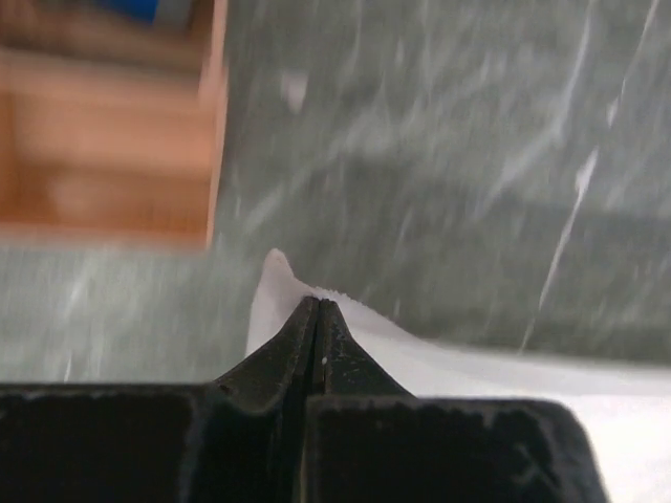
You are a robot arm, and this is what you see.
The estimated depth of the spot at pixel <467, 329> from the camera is 28.6cm.
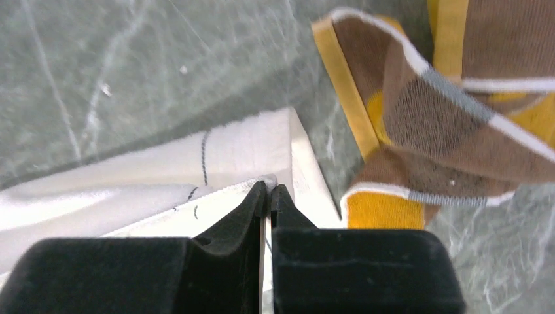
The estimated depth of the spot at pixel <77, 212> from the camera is 27.8cm.
